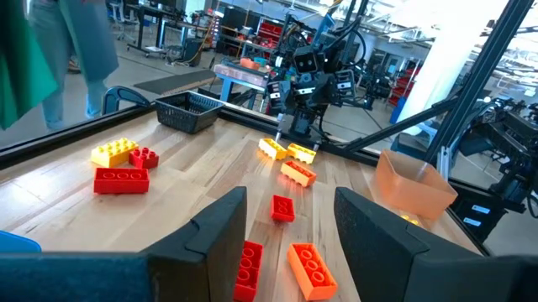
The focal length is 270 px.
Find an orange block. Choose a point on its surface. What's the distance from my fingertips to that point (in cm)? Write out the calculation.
Where the fingertips would meet: at (296, 201), depth ≈ 11.0 cm
Orange block: at (318, 285), depth ≈ 28.8 cm
Forward = object depth − fingertip depth = 28.8 − 11.0 = 17.8 cm
Right of the fingertips ≈ 4.0 cm
Down from the fingertips ≈ 12.1 cm
Straight-line distance = √(forward² + right² + down²) = √(17.8² + 4.0² + 12.1²) = 21.9 cm
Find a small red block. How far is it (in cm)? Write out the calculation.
Pixel: (282, 214)
Edge pixels: (271, 207), (293, 209)
Span in pixels = √((293 − 271)² + (209 − 207)²) = 22 px
True span ≈ 3.5 cm
Distance from the camera = focal length × true span ÷ span in pixels = 270 × 3.5 ÷ 22 = 43.0 cm
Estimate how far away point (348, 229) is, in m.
0.093
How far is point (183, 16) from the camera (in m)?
4.095
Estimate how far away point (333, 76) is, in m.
0.588
